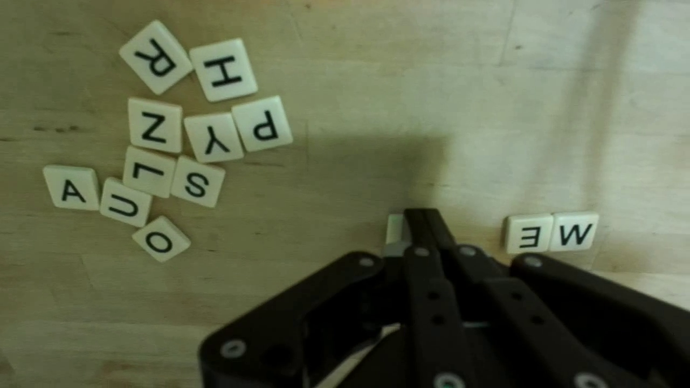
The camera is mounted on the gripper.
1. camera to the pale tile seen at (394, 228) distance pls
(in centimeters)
Its depth is about 17.7 cm.
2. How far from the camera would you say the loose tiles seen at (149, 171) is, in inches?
Somewhere near 6.2 in.
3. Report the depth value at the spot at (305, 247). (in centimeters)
Estimated at 18.3 cm.
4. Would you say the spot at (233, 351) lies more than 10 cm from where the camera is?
No
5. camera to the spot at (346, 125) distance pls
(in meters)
I'd say 0.153 m.
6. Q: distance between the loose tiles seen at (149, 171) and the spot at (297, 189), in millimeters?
Estimated: 59 mm.
